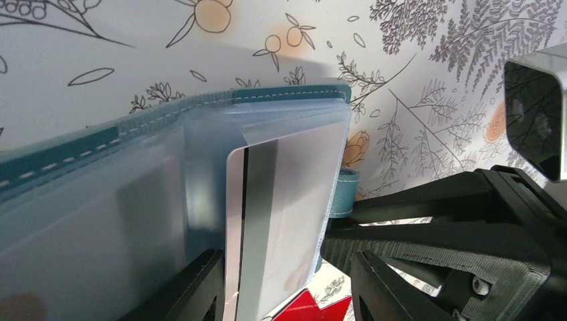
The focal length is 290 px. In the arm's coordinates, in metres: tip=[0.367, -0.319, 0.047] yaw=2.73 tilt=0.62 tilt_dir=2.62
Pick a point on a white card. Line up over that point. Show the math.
White card: pixel (287, 200)
Going straight down, the gripper lands at: (269, 240)
Gap right in the image ~ 0.009 m
Gap up in the image ~ 0.014 m
Image right, in the arm's axes = (cos(yaw), sin(yaw)) = (cos(2.73), sin(2.73)) = (-0.916, 0.400)
Image up, in the arm's axes = (-sin(yaw), cos(yaw)) = (-0.400, -0.916)
Move = gap right * image right + gap up * image up = 0.009 * (-0.916, 0.400) + 0.014 * (-0.400, -0.916) = (-0.014, -0.009) m
Target = tip + move = (0.367, -0.319) + (-0.014, -0.009) = (0.353, -0.328) m
Length of the move = sqrt((-0.014)**2 + (-0.009)**2) = 0.017 m
Lined up before the move (within 0.02 m)? 0.017 < 0.02, so yes
